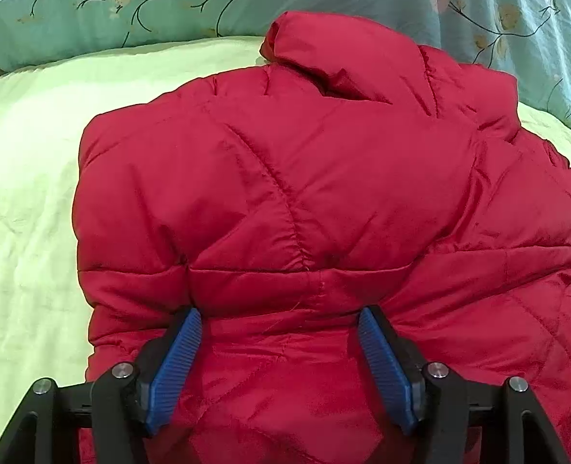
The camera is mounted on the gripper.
Tell me which of the spot at x=324, y=327 and the spot at x=86, y=64 sits nearer to the lens.

The spot at x=324, y=327

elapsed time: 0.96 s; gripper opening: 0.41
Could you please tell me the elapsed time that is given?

0.96 s

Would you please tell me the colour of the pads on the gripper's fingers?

The pads are blue.

How far is the spot at x=27, y=208 from me, looking through this camera?

Approximately 15.4 centimeters

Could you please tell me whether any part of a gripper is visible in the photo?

Yes, parts of a gripper are visible.

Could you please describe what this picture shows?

A puffy, quilted red item lies on a pale green surface with patterned fabric behind it, while black gripper fingers with blue pads reach in from the bottom edge.

Give an estimate of the distance between the red jacket at x=332, y=206 and the spot at x=324, y=327.

Approximately 4.7 centimeters

